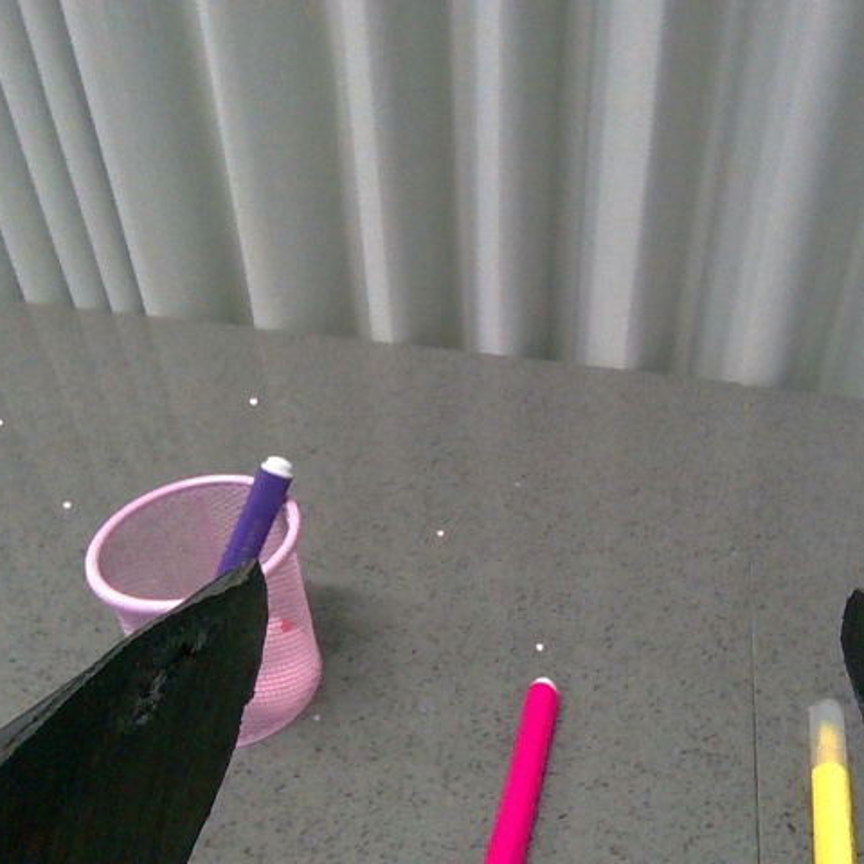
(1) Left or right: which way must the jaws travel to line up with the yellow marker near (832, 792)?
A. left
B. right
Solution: B. right
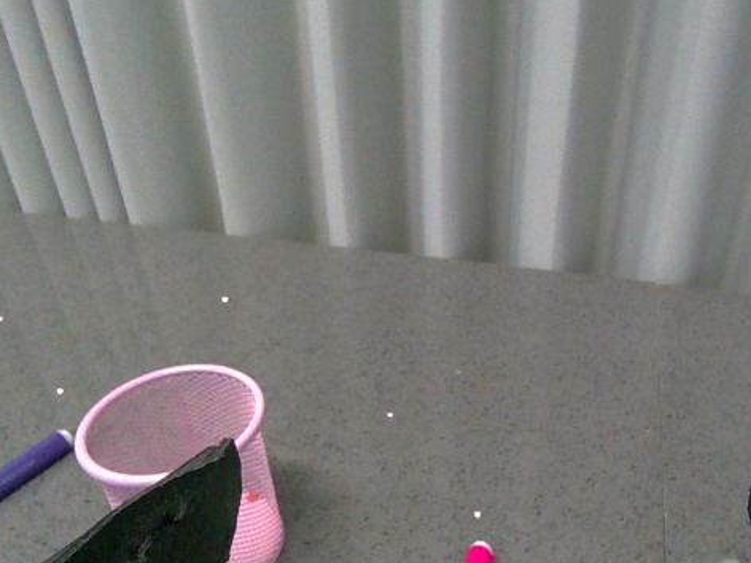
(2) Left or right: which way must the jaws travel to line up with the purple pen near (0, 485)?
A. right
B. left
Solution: B. left
